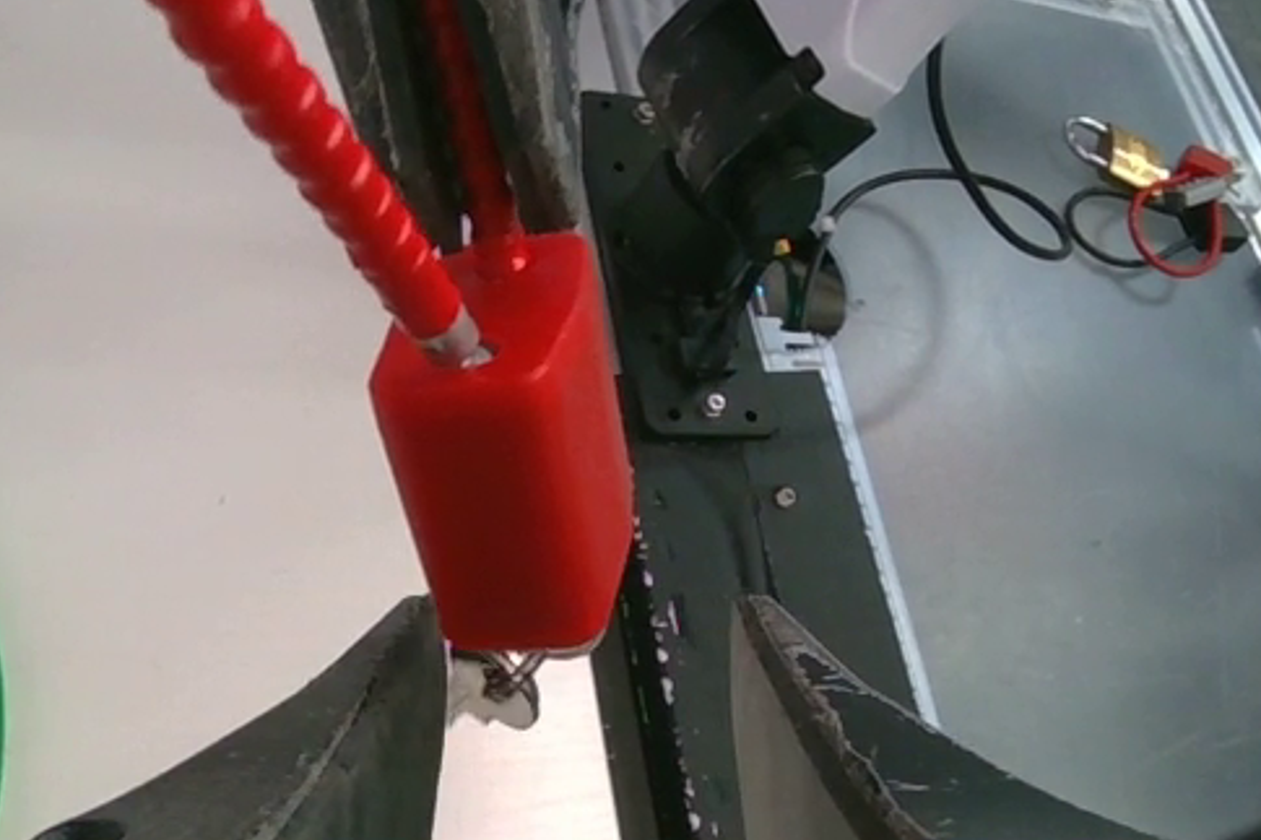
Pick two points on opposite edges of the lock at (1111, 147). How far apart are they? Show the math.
Physical size ≈ 6.6 cm
Opposite edges: (1079, 118), (1154, 186)
Apparent size = √((1154 - 1079)² + (186 - 118)²) = 101 px
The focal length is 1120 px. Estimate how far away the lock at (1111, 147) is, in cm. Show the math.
Depth = focal length × physical size / apparent size = 1120 × 6.6 / 101 = 73.2 cm
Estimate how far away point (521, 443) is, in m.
0.096
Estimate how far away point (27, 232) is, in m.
0.440
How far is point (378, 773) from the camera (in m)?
0.095
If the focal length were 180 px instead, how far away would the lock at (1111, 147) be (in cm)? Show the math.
Depth = focal length × physical size / apparent size = 180 × 6.6 / 101 = 11.8 cm
